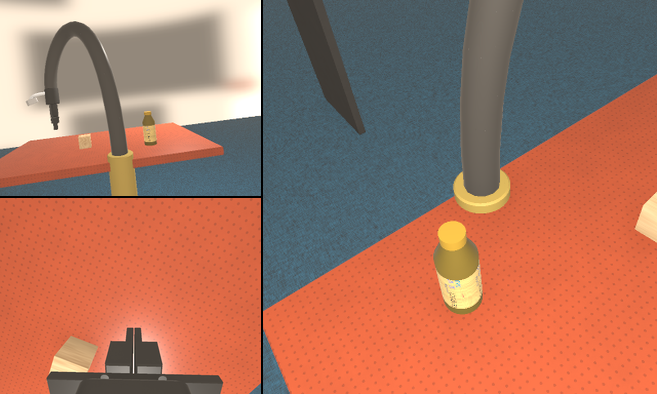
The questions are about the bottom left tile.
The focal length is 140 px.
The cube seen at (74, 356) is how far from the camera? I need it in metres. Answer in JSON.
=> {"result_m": 0.218}
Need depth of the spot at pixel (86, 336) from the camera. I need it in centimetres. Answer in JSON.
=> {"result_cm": 25.3}
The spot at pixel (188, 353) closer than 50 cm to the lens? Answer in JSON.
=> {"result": true}
